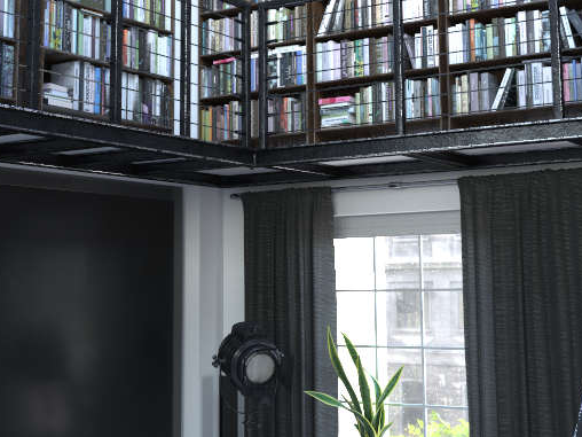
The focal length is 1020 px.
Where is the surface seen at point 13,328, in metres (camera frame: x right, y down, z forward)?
(-1.47, 0.58, 5.51)

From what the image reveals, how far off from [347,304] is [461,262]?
83cm

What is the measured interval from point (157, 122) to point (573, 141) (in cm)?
244

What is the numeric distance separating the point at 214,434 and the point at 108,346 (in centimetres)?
106

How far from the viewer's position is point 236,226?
6.81m

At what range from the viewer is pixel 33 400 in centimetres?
562

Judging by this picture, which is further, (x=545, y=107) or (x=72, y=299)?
(x=72, y=299)

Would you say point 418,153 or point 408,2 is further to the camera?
point 408,2

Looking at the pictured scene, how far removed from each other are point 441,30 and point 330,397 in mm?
2244

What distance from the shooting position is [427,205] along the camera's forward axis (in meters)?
6.04

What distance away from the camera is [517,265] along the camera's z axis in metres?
5.58

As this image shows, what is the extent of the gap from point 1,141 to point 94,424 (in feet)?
5.99

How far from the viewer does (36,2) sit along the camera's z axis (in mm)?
4314

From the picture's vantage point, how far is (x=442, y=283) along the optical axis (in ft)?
20.1

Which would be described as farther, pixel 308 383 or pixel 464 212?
pixel 308 383

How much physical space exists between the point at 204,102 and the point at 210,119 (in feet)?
0.51

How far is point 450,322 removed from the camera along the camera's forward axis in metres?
6.08

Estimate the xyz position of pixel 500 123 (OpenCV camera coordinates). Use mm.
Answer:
(1206, -548, 5791)

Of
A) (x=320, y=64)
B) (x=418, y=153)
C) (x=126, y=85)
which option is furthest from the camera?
(x=320, y=64)

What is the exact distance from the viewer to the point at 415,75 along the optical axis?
233 inches

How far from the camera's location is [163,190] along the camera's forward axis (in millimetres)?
6549

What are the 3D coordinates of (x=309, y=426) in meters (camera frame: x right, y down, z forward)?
(0.12, 1.25, 6.26)

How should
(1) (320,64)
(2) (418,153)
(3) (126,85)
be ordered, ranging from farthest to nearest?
(1) (320,64)
(3) (126,85)
(2) (418,153)
